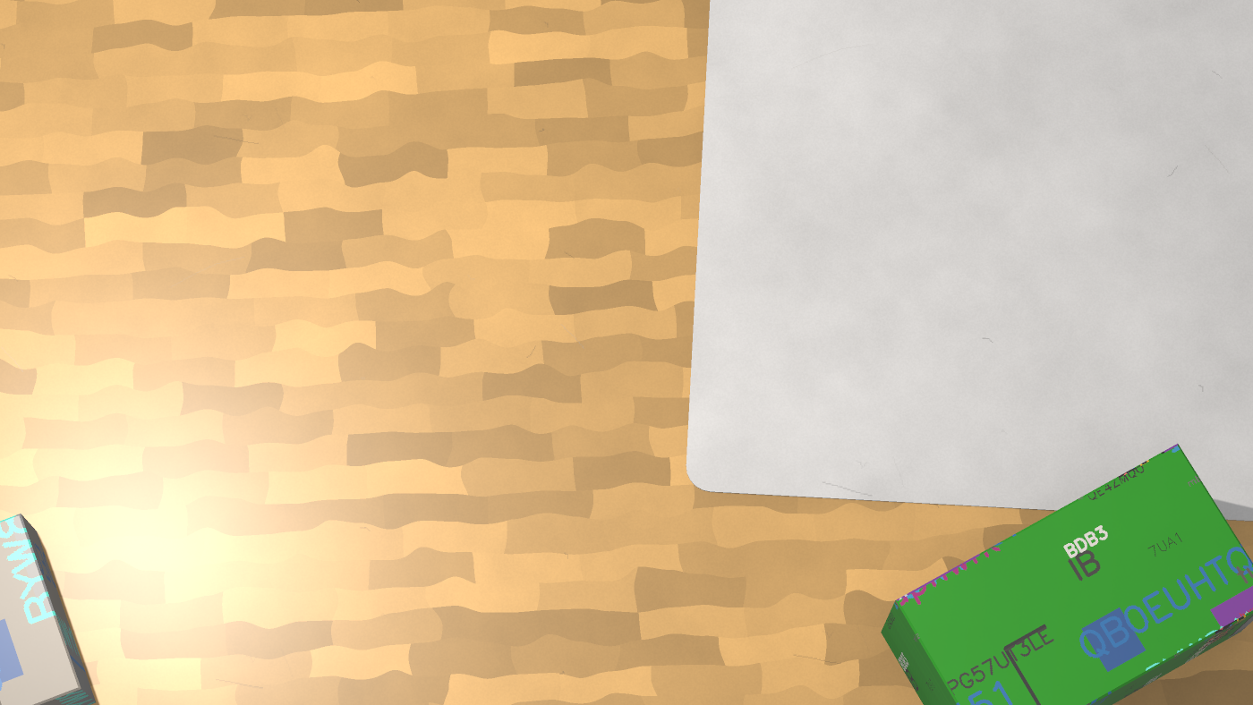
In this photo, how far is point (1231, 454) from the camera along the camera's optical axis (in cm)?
118.6

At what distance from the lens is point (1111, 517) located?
1.110 m

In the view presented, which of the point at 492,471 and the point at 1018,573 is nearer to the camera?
the point at 1018,573

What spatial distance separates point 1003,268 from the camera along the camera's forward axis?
3.962ft

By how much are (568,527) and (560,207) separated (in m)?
0.136

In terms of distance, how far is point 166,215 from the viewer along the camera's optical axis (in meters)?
1.215

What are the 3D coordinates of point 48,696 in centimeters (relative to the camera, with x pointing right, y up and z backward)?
(-22.1, -13.2, -112.5)

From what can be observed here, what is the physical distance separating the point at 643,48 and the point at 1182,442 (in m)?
0.277

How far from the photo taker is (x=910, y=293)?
47.43 inches

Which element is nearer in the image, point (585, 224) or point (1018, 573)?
point (1018, 573)

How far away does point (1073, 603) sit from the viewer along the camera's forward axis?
3.613ft

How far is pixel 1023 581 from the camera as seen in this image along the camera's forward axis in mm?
1104

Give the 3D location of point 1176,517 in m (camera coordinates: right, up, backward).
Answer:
(0.208, -0.062, -1.110)

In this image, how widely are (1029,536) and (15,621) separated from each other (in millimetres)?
390

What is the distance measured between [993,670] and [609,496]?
17.9 cm

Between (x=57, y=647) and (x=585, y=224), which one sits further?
(x=585, y=224)

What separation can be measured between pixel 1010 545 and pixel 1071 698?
62 millimetres

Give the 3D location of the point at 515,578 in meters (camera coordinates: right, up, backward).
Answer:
(-0.045, -0.090, -1.173)

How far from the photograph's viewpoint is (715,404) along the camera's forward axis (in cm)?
119.2

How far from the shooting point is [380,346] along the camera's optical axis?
3.935ft

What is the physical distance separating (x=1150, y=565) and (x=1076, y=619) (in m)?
0.035
